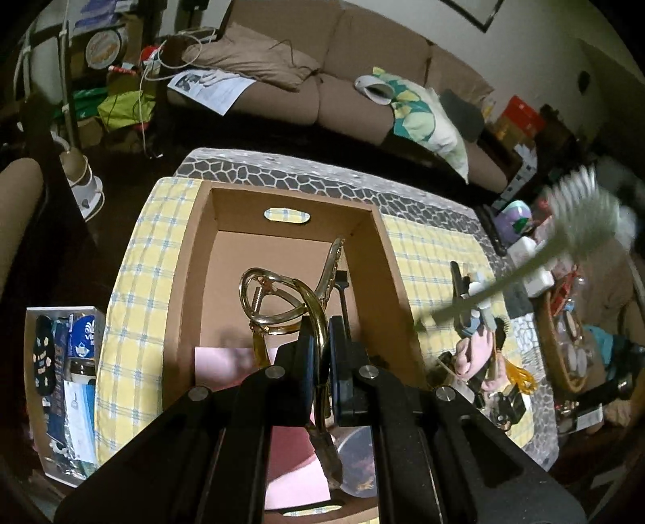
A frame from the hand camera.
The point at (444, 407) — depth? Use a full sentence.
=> The range from the camera to the point at (444, 407) is 0.059 metres.
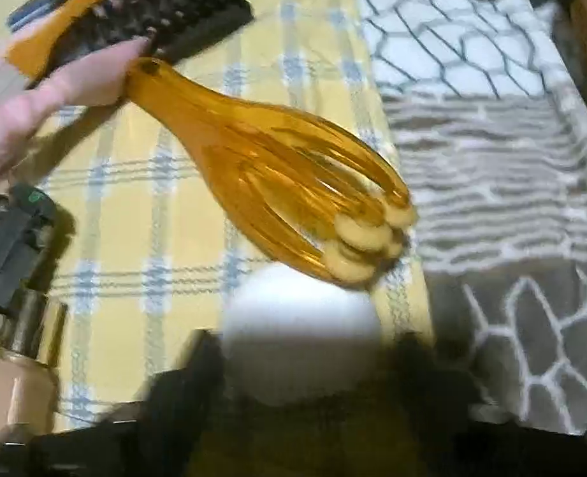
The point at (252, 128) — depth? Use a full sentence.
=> The range from the camera to the point at (252, 128) is 0.129 metres.
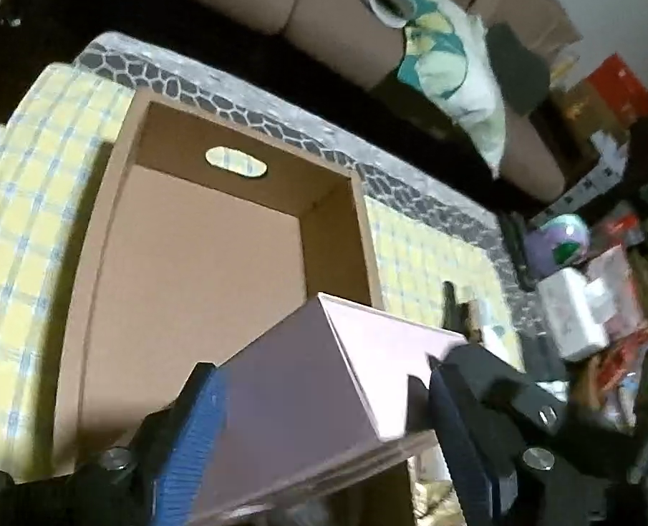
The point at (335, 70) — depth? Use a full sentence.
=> The range from the camera to the point at (335, 70) is 1.036 metres.
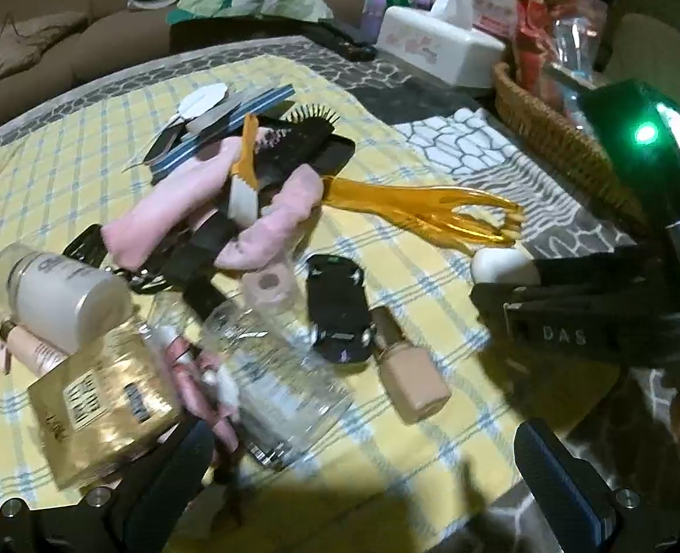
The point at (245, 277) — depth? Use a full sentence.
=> The range from the camera to the point at (245, 277) is 0.193 metres.
